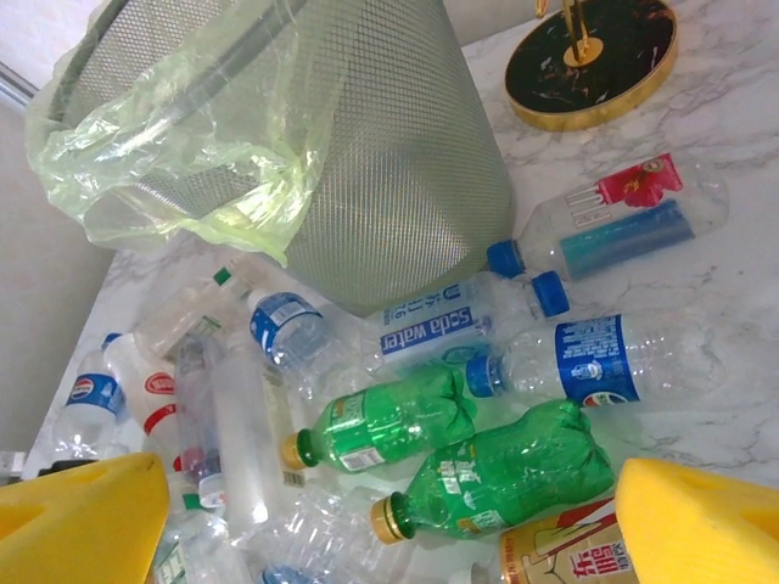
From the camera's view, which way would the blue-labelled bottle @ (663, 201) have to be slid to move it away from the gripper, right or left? right
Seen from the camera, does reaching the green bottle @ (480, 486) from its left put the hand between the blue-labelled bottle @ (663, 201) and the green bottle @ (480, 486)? no
